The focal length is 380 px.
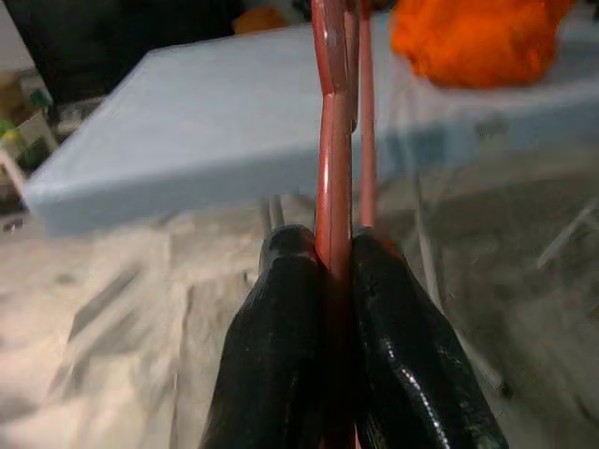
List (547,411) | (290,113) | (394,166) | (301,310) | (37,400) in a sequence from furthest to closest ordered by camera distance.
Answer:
(37,400) > (547,411) > (290,113) > (394,166) > (301,310)

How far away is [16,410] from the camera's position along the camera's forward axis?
95.4cm

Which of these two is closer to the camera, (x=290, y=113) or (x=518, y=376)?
(x=290, y=113)

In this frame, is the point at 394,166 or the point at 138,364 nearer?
the point at 394,166

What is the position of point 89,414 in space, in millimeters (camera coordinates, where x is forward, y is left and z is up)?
(919, 524, -464)

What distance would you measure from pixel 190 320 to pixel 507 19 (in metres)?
1.063

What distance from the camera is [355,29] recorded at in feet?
0.451

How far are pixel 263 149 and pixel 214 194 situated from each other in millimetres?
51

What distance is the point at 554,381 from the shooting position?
85.1cm

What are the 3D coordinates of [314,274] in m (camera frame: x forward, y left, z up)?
(0.073, -0.002, -0.010)

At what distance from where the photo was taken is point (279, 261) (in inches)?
2.99

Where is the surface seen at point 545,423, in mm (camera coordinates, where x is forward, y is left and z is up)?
(793, -507, -416)

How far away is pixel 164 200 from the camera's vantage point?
287mm

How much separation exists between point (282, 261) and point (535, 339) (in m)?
1.075

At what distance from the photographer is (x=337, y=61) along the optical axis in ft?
0.335

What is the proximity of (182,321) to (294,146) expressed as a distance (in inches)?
38.41

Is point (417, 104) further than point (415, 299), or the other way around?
point (417, 104)

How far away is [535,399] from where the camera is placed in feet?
2.712

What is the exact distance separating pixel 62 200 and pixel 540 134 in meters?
0.370

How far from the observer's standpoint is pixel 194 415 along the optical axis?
889 millimetres

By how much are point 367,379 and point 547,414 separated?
97.8 cm

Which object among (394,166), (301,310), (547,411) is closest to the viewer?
(301,310)

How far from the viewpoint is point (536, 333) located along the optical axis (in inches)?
37.44
